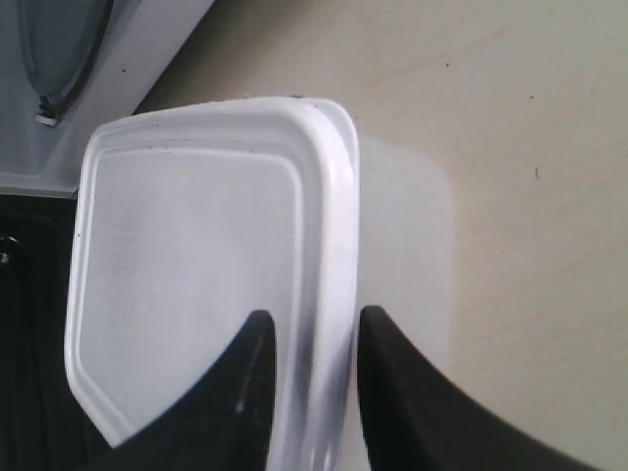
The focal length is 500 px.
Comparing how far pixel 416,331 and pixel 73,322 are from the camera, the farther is pixel 73,322.
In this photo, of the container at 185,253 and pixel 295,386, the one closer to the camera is pixel 295,386.
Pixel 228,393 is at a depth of 81 mm.
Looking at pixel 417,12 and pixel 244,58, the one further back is pixel 244,58.
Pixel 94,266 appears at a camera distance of 238 mm.
